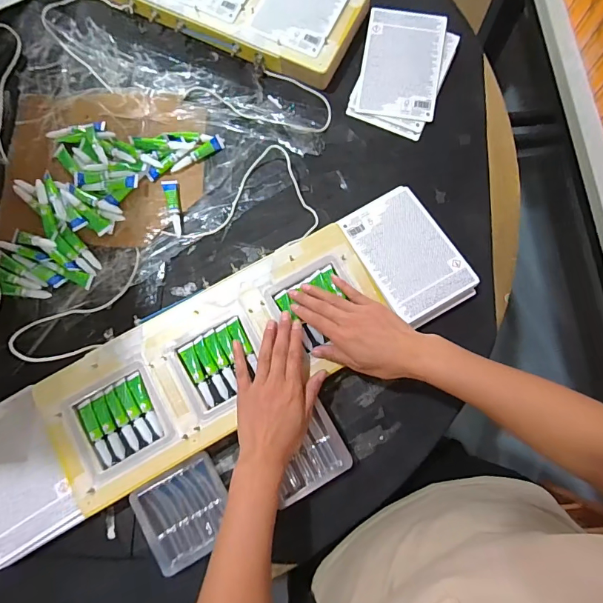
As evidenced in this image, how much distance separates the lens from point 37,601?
1.732 feet

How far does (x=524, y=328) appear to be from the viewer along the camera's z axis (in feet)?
4.326

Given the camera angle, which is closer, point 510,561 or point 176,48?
point 510,561

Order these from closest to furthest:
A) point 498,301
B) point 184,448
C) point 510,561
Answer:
point 510,561 < point 184,448 < point 498,301

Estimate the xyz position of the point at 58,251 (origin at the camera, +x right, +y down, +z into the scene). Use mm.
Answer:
(-323, -69, 575)

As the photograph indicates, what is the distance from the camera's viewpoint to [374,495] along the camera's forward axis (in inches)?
19.85

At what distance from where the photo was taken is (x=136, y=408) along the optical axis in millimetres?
511

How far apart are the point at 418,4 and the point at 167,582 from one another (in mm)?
881

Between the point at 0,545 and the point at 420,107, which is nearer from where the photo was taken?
the point at 0,545

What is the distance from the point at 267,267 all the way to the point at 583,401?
370mm

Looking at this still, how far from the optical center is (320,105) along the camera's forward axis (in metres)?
0.608

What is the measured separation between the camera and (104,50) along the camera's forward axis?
64.1cm

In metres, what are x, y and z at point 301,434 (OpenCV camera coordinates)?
(0.002, 0.148, 0.470)

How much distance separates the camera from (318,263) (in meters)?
0.528

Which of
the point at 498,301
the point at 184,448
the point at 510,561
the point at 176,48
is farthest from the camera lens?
the point at 176,48

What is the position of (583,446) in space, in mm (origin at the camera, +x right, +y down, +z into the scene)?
(246, 125, 349)

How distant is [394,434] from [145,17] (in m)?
0.712

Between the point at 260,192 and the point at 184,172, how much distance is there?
0.365 feet

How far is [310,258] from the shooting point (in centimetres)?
53.0

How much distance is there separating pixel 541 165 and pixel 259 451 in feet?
4.519

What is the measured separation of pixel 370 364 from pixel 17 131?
0.607 metres

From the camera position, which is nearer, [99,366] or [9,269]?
[99,366]

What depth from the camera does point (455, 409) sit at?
1.721ft
